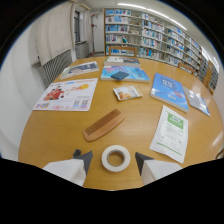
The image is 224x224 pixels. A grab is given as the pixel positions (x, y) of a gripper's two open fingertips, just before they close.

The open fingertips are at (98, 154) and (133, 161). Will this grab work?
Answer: Yes

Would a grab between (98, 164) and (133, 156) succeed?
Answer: Yes

